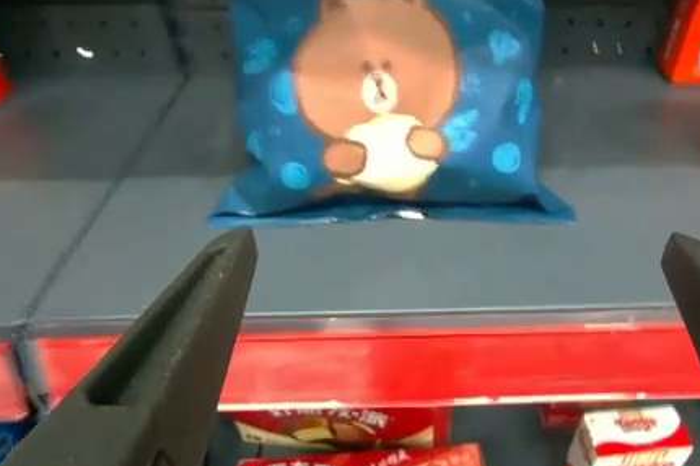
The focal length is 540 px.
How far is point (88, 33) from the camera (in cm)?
44.2
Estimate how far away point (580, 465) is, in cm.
56.2
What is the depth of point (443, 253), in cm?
30.3
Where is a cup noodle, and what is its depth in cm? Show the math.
Pixel: (632, 442)
Endpoints: (565, 465), (688, 455)
Span in pixels = sqrt((688 - 565)^2 + (465 - 455)^2) = 123 px
Physical span ≈ 12.6 cm
Depth = focal length * physical span / span in pixels = 540 * 12.6 / 123 = 55.3 cm
